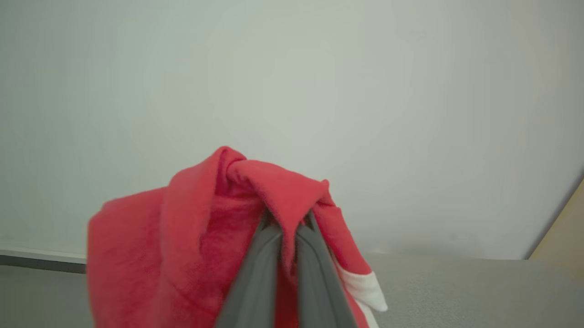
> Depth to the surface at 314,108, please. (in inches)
About 21.6 inches.
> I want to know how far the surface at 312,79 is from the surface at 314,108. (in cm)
The distance is about 6.5 centimeters.
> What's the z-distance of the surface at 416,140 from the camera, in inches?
Estimated at 24.3 inches.
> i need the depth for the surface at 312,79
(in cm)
That's 52.4 centimeters.
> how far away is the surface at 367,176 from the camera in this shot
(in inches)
That's 25.2 inches.
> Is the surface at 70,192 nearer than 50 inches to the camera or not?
Yes.
